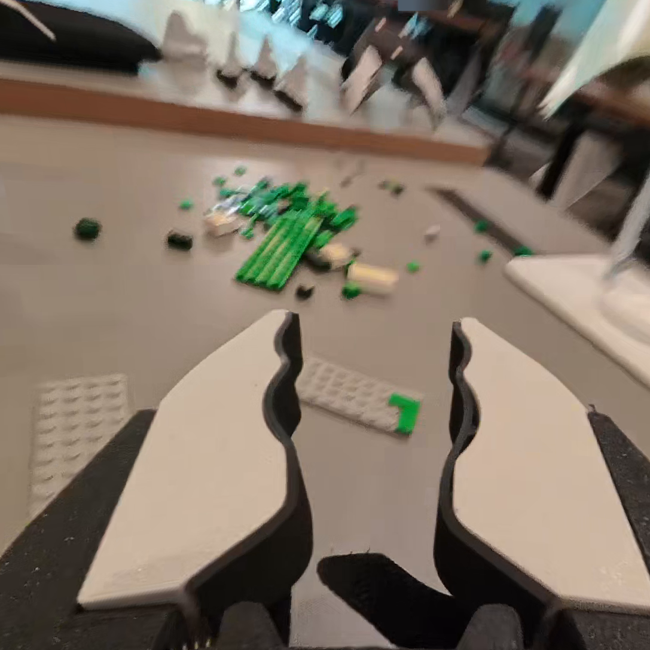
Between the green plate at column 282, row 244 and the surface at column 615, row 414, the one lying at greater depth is the green plate at column 282, row 244.
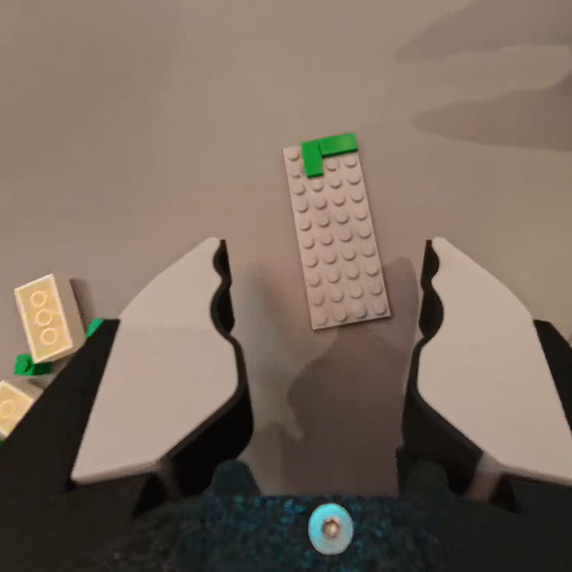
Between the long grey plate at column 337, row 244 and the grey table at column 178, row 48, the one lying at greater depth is the grey table.
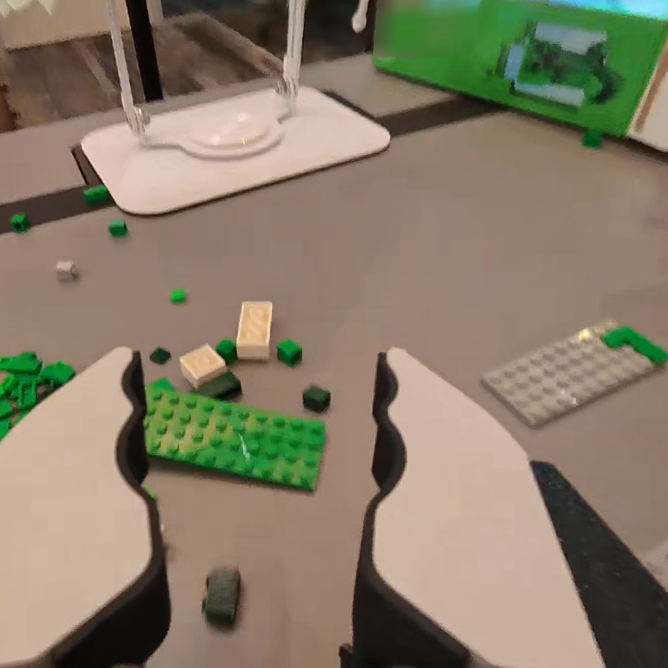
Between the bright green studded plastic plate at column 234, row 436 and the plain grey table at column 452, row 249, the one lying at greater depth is the plain grey table.
